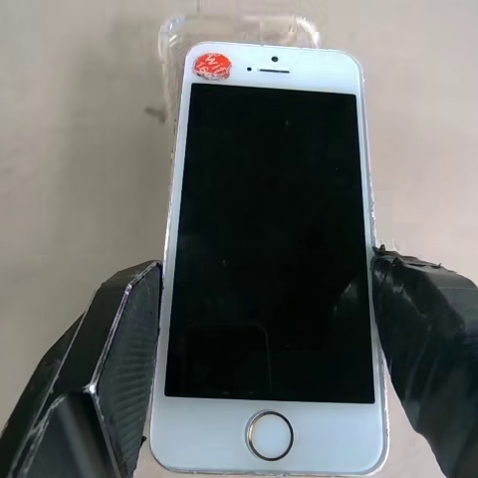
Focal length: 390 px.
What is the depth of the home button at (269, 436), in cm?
9.1
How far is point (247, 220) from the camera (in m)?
0.103
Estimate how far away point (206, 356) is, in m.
0.094
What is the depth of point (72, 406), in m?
0.058
